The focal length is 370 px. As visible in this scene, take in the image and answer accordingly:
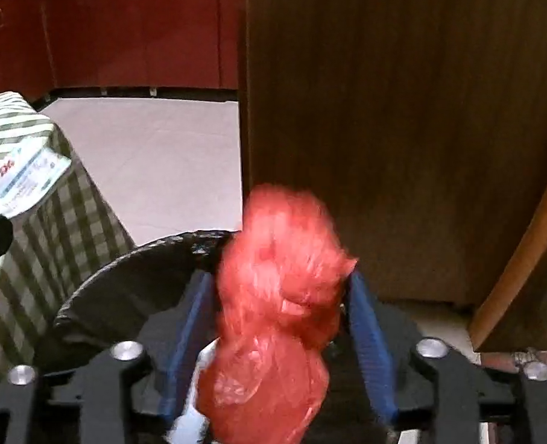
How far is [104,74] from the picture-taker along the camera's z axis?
1716 millimetres

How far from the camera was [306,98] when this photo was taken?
1.736 feet

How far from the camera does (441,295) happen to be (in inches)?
29.79

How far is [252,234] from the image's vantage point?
0.12 m

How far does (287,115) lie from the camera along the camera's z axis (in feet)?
1.82

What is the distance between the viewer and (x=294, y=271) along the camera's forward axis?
0.11 metres

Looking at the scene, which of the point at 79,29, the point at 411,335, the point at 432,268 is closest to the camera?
the point at 411,335

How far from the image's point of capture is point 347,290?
11.5 cm

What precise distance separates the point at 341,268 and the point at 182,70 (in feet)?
5.79

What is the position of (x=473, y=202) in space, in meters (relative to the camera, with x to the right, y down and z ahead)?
(0.352, -0.029, 0.585)

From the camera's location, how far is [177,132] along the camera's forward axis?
1522mm

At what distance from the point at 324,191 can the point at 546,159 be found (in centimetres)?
39.9

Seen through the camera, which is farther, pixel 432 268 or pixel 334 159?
pixel 432 268

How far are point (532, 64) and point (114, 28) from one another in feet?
5.84

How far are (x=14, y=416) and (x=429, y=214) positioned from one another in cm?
66.1

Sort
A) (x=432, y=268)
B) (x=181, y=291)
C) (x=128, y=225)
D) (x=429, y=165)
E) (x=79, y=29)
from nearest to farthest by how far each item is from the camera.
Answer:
(x=181, y=291), (x=429, y=165), (x=432, y=268), (x=128, y=225), (x=79, y=29)

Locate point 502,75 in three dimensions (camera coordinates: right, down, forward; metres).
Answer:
(0.334, -0.206, 0.433)

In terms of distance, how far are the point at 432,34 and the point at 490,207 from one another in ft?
1.08

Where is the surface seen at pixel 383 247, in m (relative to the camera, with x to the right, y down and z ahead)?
(0.212, 0.052, 0.697)

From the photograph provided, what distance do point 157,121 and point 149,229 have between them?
2.360 ft

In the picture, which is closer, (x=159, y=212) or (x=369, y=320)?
(x=369, y=320)

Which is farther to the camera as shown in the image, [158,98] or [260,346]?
[158,98]

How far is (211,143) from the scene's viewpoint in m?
1.45
